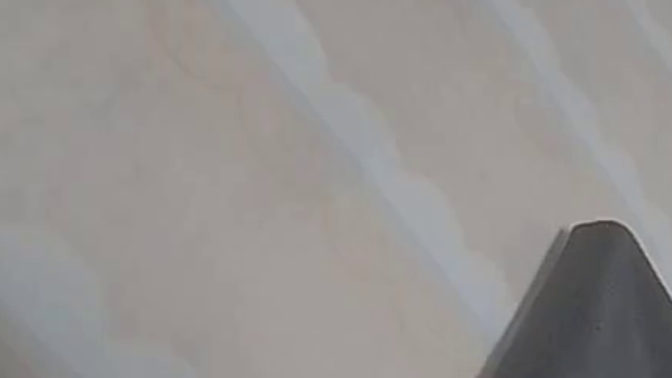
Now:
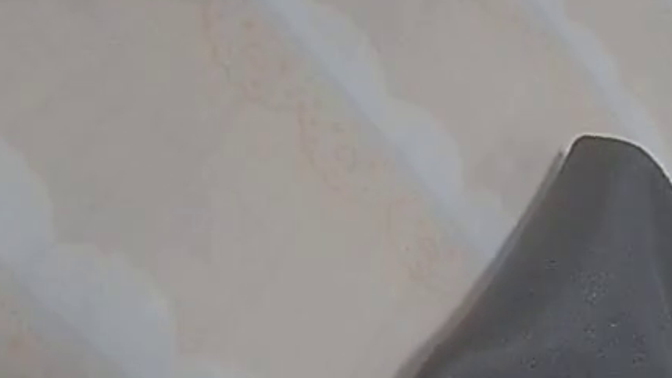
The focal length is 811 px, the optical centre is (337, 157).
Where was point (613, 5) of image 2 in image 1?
out of view
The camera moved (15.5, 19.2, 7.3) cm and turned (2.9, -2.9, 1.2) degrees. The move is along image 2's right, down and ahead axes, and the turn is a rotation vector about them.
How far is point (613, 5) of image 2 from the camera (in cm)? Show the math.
In image 1: out of view, so can't triangulate
Depth ≈ 25.8 cm
